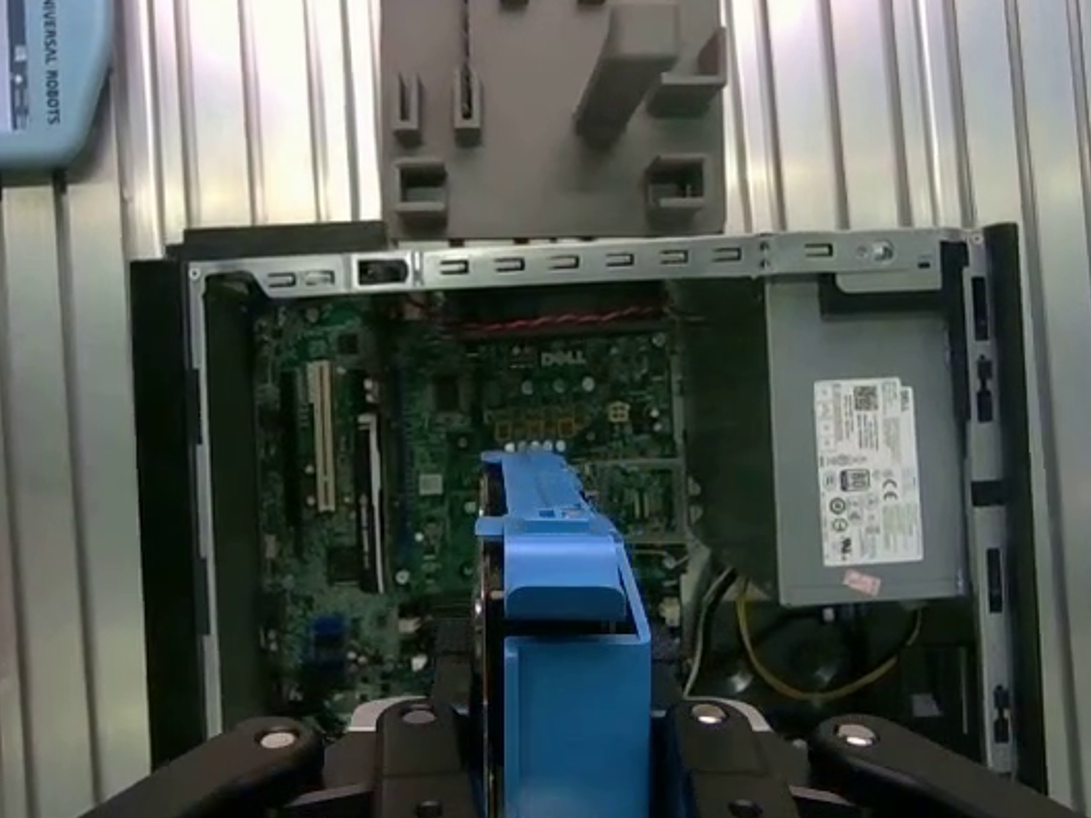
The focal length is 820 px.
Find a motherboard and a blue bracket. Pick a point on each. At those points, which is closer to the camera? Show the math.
Motherboard: pixel (383, 393), depth ≈ 41.5 cm
Blue bracket: pixel (575, 620), depth ≈ 12.1 cm
Depths: 12.1 < 41.5
Closer to the camera: blue bracket
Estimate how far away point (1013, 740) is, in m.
0.333
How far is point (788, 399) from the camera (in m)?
0.343
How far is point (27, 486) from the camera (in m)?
0.493
